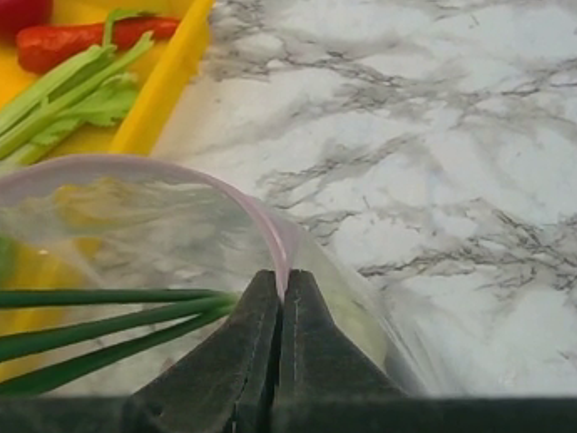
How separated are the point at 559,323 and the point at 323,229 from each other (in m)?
0.180

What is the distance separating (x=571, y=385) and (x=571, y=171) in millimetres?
163

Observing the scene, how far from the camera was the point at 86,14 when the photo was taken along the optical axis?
598 millimetres

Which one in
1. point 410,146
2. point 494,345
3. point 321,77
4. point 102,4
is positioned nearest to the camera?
point 494,345

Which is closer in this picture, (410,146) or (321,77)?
(410,146)

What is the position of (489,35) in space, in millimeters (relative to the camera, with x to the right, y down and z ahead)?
(173, -155, 554)

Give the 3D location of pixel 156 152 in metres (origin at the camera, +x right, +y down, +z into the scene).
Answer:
(-0.108, -0.052, 0.542)

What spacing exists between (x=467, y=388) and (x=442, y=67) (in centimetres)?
26.5

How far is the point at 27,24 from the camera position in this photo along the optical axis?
568 mm

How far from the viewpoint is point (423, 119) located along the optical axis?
52.7 cm

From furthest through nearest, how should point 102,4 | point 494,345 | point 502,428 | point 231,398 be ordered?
1. point 102,4
2. point 494,345
3. point 231,398
4. point 502,428

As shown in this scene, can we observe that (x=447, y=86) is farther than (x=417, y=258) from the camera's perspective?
Yes

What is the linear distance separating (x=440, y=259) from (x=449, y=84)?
0.512 ft

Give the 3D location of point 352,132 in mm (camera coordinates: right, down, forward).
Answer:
(52, -68, 529)

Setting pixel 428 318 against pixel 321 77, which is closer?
pixel 428 318

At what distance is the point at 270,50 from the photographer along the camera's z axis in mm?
573

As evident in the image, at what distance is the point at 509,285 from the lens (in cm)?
46.2

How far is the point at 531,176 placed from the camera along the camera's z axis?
0.495 m

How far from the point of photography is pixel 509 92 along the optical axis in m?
0.529

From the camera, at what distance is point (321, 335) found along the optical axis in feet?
0.345

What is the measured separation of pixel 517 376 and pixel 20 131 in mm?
414

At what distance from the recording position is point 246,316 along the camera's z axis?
0.115 m

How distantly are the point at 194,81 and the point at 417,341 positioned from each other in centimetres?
28.9
